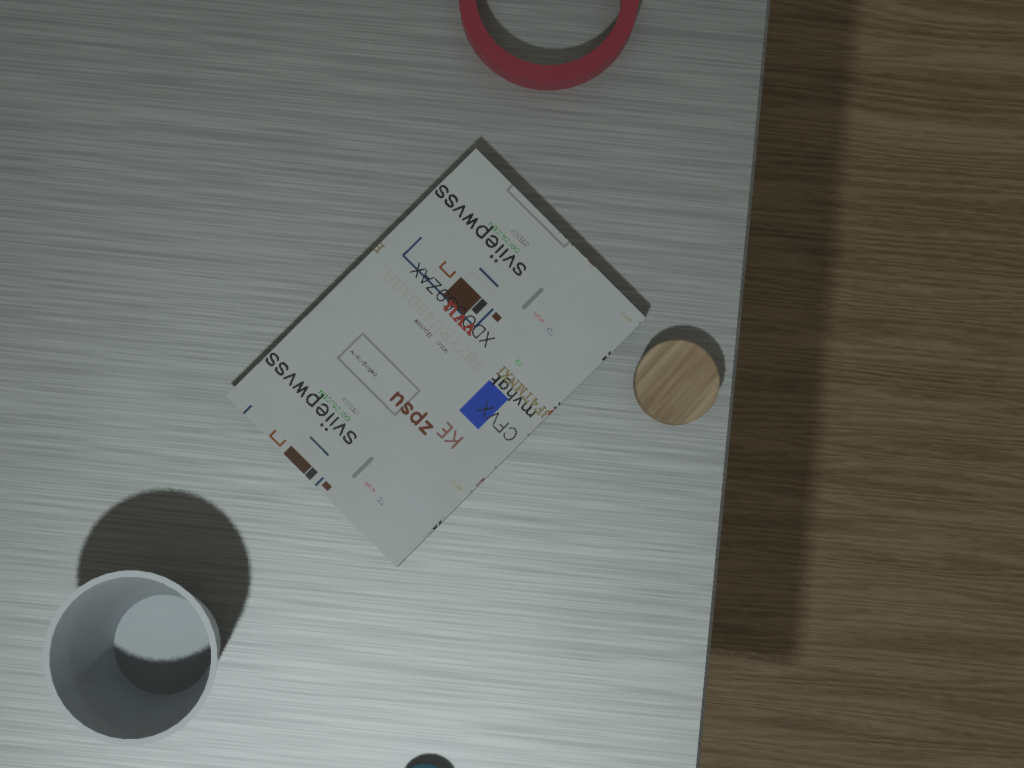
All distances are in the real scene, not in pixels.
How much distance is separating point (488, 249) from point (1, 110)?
0.268 m

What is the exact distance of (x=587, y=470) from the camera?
1173 mm

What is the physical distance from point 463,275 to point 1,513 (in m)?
0.270

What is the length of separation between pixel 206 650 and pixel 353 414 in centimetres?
14.4

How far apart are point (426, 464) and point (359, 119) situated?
18.6 cm

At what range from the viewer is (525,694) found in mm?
1167

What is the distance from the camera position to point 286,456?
1155 millimetres

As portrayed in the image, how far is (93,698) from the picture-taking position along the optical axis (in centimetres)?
110.0

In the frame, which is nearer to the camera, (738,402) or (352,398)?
(352,398)

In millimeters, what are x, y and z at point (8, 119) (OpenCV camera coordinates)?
(-264, -139, 1183)

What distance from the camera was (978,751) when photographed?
181.6 cm

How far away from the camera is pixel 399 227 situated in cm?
116.1

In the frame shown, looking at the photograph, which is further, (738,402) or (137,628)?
(738,402)

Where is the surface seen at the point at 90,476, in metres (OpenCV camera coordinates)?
(-0.219, 0.048, 1.173)

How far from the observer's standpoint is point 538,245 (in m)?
1.161

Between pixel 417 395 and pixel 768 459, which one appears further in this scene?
pixel 768 459

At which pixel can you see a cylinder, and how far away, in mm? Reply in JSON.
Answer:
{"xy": [676, 382], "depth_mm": 1154}

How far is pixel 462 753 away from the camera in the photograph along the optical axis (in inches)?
45.86
